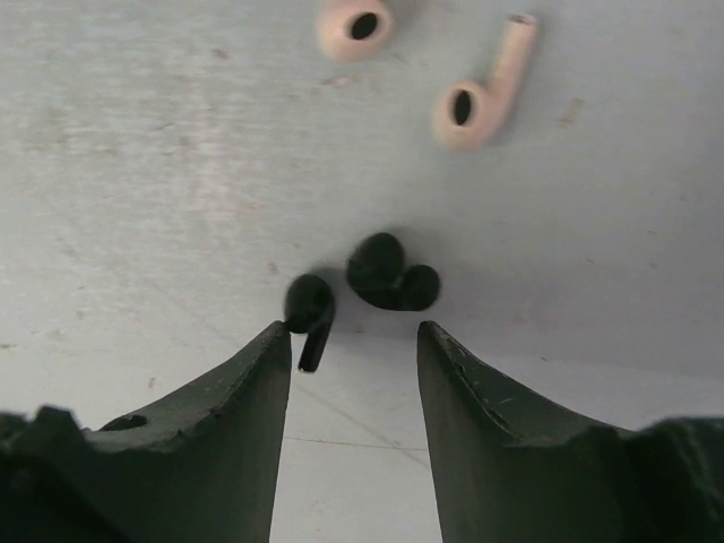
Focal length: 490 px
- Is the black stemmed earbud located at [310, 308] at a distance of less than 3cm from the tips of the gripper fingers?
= Yes.
